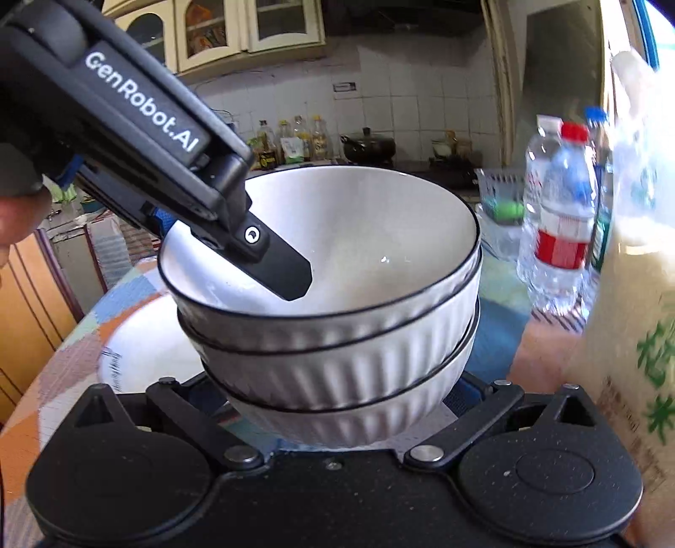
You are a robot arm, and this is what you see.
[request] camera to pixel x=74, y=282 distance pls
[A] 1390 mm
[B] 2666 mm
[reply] A
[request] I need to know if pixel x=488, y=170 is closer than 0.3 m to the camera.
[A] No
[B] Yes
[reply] A
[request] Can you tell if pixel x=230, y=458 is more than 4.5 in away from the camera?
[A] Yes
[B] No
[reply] B
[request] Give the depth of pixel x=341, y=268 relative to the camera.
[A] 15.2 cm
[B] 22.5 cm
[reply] A
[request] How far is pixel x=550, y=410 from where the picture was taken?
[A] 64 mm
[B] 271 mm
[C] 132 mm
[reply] A
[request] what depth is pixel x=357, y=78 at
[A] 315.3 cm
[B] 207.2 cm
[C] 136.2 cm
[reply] C
